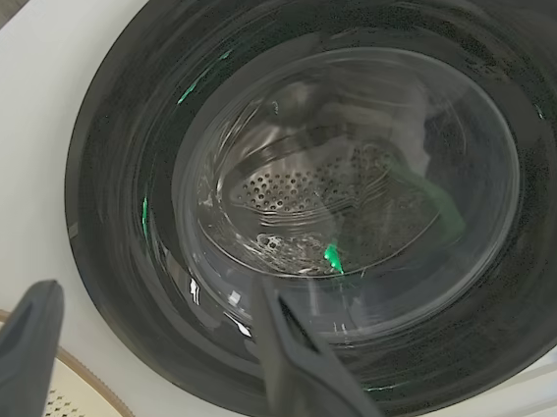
depth check: the spot at pixel column 317, row 42 beyond the spot at pixel column 469, row 415? (yes/no)
Answer:
no
Does the camera see the spot at pixel column 259, row 54 from a shorter distance than the spot at pixel column 553, row 329? (yes/no)
Answer:
yes
Measure how far the spot at pixel column 469, row 415 and the spot at pixel column 162, row 363 are from each other. (Unit: meters) Digits only.
Answer:
1.611
How do the spot at pixel column 163, row 409 and the spot at pixel column 549, row 145 compare, which is closer to the camera?
Answer:
spot at pixel column 549, row 145
Where along the depth axis is the spot at pixel column 162, row 363, counting from the camera? (Unit: meters) Digits only.
Answer:
0.469
